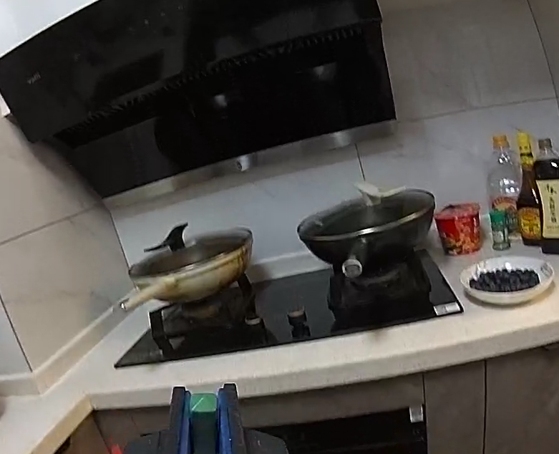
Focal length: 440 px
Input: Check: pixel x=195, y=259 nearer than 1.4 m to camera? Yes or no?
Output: yes
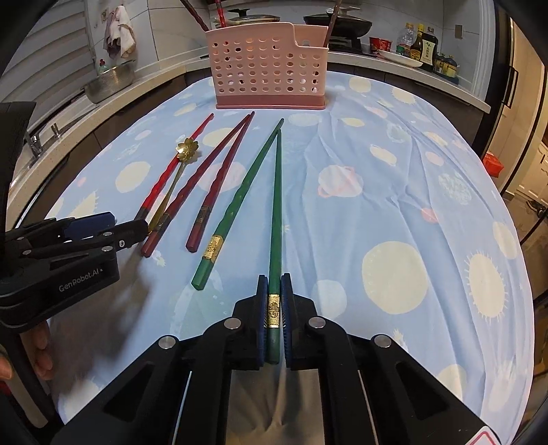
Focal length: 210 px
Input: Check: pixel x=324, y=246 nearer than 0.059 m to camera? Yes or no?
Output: no
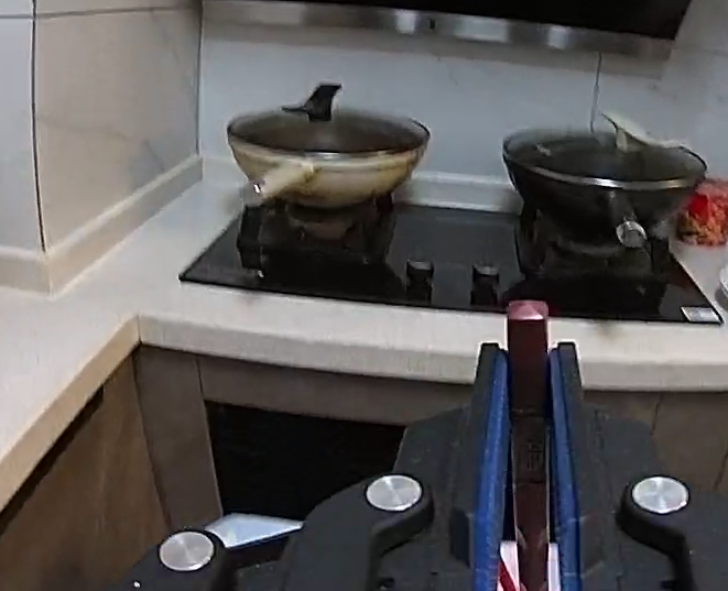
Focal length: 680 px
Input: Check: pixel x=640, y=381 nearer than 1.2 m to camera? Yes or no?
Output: yes
